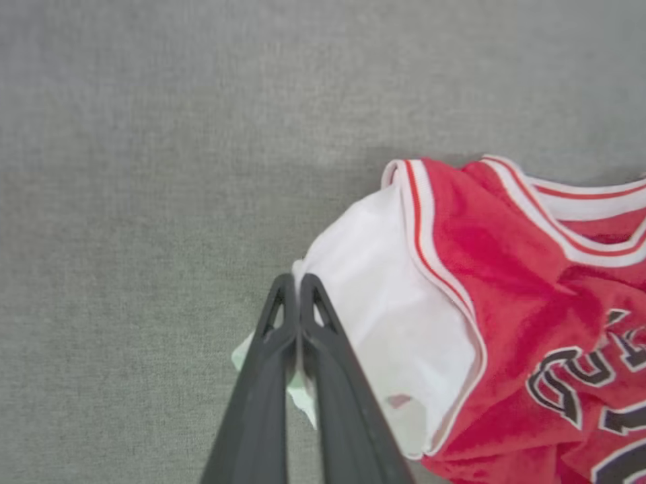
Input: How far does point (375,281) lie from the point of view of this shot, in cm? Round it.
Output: 16cm.
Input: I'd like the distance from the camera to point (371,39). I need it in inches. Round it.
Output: 8in.
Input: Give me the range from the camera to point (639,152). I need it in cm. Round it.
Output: 26cm.
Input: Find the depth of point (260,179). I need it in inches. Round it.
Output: 7in.
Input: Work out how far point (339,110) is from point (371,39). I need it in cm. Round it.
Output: 5cm.
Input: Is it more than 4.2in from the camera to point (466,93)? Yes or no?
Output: Yes.
